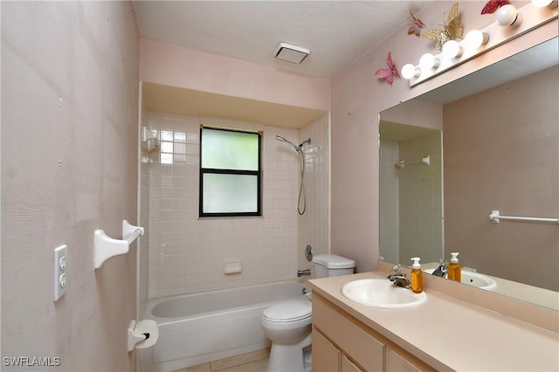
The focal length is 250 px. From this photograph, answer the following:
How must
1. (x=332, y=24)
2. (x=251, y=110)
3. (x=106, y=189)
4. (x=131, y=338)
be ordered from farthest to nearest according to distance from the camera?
(x=251, y=110), (x=332, y=24), (x=131, y=338), (x=106, y=189)

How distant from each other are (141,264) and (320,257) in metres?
1.50

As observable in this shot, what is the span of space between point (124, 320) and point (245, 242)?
1577 millimetres

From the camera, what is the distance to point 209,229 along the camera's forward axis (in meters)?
2.69

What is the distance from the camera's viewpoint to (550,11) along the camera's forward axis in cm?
100

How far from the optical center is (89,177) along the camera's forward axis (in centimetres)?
76

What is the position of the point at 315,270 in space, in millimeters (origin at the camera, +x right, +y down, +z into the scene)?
(314, 731, 2137)

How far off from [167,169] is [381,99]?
2.09 m

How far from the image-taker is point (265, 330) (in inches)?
72.9

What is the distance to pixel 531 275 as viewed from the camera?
1.07 metres

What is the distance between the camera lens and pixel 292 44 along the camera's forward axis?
190 cm

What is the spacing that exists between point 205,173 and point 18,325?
2427 mm

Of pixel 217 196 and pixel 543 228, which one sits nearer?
pixel 543 228

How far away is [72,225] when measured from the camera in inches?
24.9

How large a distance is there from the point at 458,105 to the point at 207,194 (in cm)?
236

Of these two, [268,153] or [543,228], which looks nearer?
[543,228]

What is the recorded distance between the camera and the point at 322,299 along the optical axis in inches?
58.0

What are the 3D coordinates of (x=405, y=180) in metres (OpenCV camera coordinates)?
(0.89, -0.04, 1.74)

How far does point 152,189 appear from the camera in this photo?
248 centimetres

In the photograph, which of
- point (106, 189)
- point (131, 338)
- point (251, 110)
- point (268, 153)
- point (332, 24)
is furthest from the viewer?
point (268, 153)

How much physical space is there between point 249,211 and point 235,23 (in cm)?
190

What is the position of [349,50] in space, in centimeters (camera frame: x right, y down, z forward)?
(56, -109, 197)
